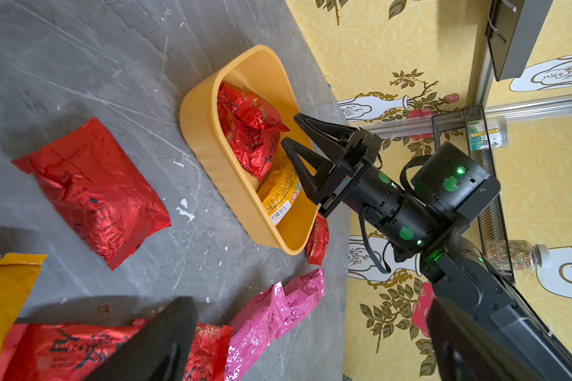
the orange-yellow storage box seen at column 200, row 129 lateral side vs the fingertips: Left
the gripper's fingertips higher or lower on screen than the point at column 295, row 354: Higher
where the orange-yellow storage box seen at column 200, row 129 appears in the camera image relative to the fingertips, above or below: Above
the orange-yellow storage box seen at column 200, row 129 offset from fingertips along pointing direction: 16.9 cm
